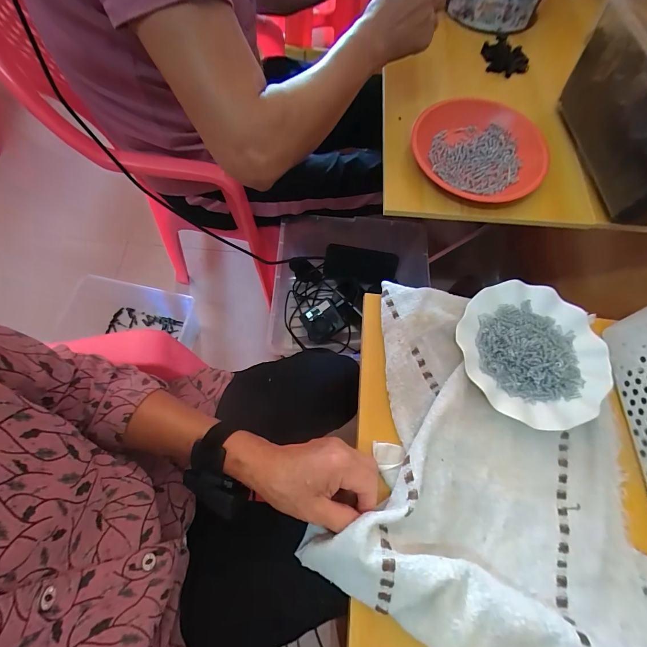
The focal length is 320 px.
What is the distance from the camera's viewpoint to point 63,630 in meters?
0.219

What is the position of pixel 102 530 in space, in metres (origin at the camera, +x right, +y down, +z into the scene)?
(-0.193, 0.181, 0.281)

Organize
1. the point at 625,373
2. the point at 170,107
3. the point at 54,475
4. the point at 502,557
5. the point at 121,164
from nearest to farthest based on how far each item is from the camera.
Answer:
the point at 54,475
the point at 502,557
the point at 625,373
the point at 170,107
the point at 121,164

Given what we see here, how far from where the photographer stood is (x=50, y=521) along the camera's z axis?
0.222 metres

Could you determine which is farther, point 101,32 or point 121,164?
point 121,164

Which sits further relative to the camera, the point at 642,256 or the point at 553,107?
the point at 642,256

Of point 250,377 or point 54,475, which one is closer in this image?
point 54,475

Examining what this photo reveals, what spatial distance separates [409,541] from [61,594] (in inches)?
11.04

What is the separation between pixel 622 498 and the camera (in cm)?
36.5

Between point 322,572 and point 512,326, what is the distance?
0.352 meters

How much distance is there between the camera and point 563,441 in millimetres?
384

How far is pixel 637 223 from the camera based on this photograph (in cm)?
44.2

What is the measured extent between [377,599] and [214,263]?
0.947m

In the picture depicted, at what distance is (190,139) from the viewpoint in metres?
0.494

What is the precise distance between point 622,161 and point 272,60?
27.13 inches

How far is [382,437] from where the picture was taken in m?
0.380

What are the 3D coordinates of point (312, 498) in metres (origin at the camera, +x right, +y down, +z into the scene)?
(-0.011, 0.156, 0.288)

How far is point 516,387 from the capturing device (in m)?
0.388

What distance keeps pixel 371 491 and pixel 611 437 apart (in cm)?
30.8

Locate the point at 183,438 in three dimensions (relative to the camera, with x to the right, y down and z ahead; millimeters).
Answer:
(-138, 113, 316)

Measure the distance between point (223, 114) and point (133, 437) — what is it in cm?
34.4

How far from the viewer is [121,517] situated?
0.298 m

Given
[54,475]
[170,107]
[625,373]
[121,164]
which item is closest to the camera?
[54,475]
